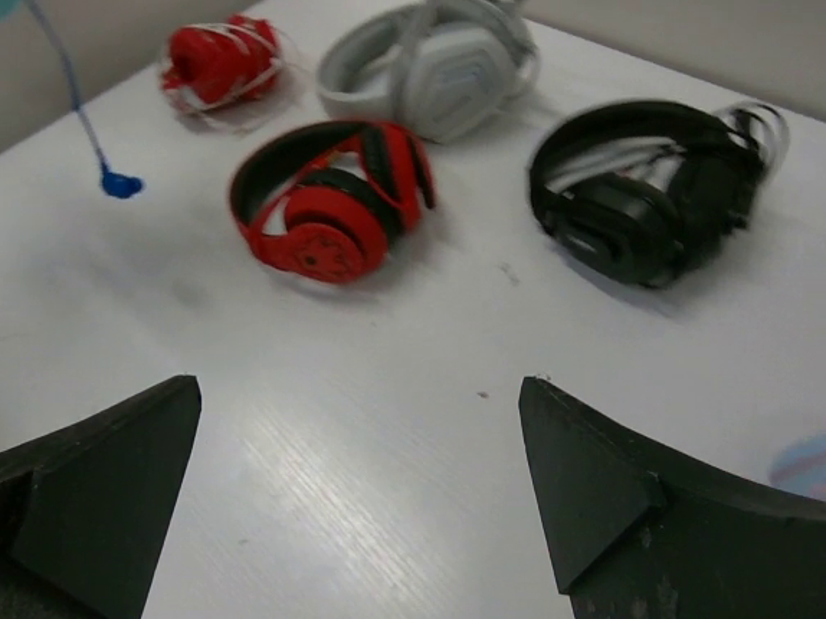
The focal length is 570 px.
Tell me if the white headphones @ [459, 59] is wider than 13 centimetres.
yes

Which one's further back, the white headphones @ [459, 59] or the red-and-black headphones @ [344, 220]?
white headphones

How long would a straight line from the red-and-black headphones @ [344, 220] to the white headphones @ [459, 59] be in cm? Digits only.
19.0

